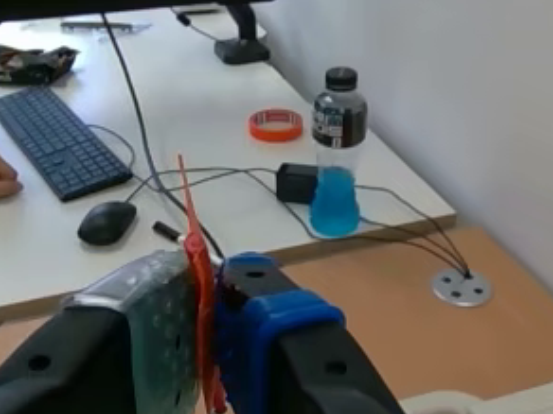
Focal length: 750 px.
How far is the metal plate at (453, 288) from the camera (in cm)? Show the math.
True span ≈ 7.3 cm
Opposite edges: (432, 283), (491, 294)
Apparent span = √((491 − 432)² + (294 − 283)²) = 60 px
Depth = focal length × true span ÷ apparent span = 750 × 7.3 ÷ 60 = 91.2 cm
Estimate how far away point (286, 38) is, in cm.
160.4
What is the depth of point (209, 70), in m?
1.470
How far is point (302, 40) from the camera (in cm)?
152.4
